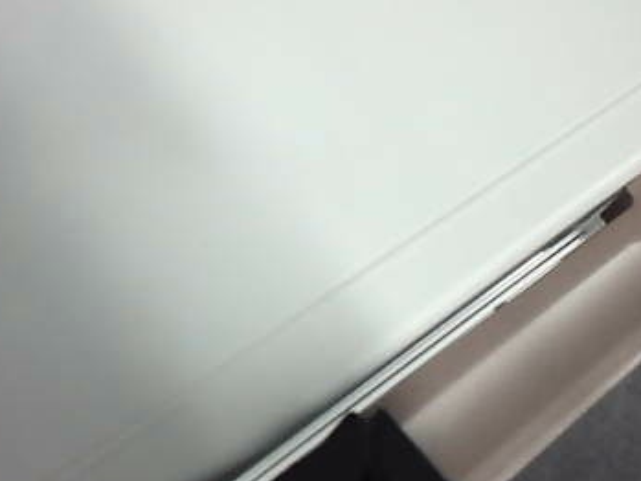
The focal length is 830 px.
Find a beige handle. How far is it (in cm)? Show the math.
Position in the image: (575, 344)
Opposite edges: (532, 289), (616, 383)
Size in the image = sqrt((616 - 532)^2 + (383 - 289)^2) = 126 px
Actual size: about 2.1 cm
Distance = focal length * actual size / size in the image = 830 * 2.1 / 126 = 13.8 cm
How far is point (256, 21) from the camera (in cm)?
12.2
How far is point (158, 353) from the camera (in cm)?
10.4
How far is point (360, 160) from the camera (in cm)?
11.8
